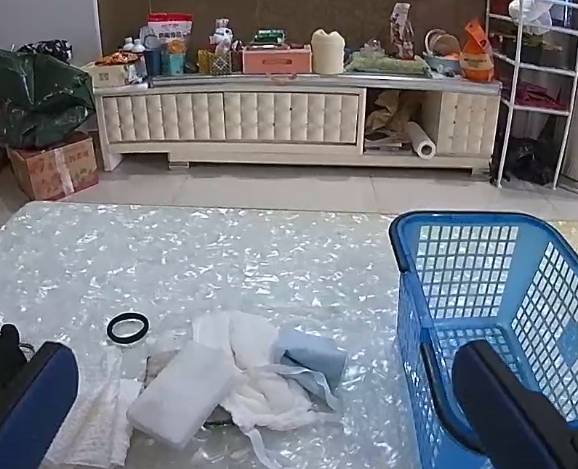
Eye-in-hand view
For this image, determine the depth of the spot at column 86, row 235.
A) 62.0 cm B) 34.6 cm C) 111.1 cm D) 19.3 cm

A

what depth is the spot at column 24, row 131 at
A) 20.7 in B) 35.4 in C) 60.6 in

C

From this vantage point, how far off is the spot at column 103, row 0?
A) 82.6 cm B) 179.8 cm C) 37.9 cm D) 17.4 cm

B

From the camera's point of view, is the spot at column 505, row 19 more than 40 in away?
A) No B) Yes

B

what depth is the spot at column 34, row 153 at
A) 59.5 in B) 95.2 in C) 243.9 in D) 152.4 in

A

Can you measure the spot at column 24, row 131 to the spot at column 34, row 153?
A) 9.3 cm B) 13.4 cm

B

